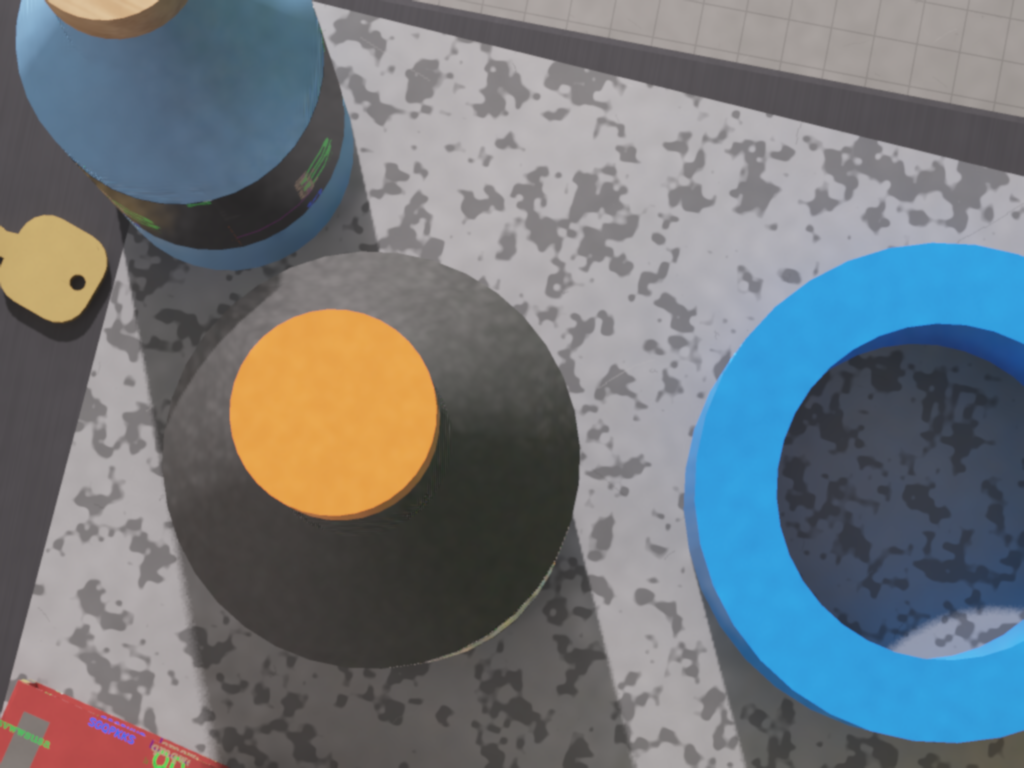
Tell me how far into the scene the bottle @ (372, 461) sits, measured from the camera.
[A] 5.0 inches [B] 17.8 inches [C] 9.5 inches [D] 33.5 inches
[B]
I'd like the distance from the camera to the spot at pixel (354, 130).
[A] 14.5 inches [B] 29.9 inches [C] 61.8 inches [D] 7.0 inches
[B]
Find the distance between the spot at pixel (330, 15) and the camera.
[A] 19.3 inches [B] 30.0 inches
[B]
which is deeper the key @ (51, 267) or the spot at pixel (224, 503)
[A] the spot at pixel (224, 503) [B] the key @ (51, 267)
[B]
